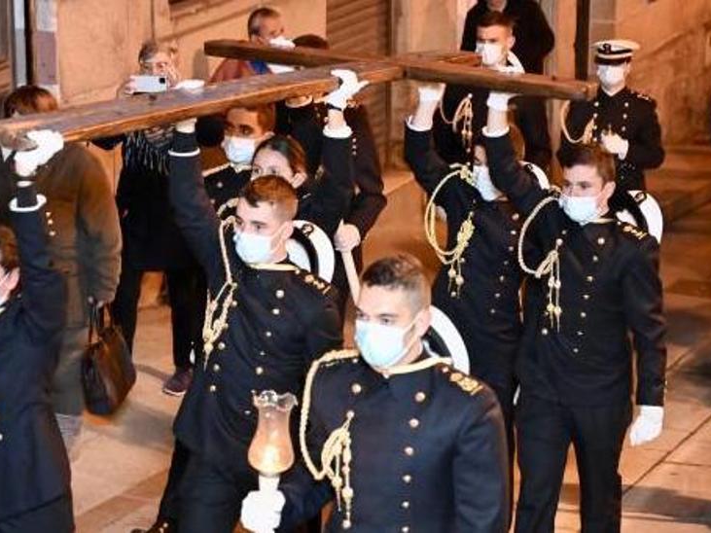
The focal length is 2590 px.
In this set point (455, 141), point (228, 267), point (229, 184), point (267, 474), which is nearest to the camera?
point (267, 474)

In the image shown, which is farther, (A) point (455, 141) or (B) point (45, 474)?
(A) point (455, 141)

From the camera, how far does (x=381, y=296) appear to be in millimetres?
7915

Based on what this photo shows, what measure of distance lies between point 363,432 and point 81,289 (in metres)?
3.76

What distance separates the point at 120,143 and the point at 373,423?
5.51 meters

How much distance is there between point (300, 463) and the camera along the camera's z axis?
8.25 metres

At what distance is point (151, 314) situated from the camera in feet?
49.1

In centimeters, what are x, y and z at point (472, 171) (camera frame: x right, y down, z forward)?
(50, -40, 1100)

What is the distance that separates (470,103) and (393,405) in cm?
608

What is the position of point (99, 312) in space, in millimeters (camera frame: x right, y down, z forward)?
(-1123, 203, 11350)

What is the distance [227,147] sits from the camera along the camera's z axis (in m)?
11.5

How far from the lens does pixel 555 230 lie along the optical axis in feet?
34.4

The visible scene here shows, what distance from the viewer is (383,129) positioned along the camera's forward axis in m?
18.2

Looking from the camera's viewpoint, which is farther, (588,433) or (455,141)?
(455,141)

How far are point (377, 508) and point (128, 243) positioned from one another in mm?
5247

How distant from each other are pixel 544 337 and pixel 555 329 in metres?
0.06

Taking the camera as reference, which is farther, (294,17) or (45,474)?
(294,17)

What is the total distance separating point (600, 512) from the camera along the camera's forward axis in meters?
10.4

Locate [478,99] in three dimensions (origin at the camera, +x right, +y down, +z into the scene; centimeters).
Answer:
(66, -90, 1390)

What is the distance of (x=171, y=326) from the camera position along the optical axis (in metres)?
14.3

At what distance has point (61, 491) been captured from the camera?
29.9ft

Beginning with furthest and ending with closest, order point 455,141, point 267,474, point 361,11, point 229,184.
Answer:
point 361,11 > point 455,141 > point 229,184 > point 267,474

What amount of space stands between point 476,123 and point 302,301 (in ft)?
15.2
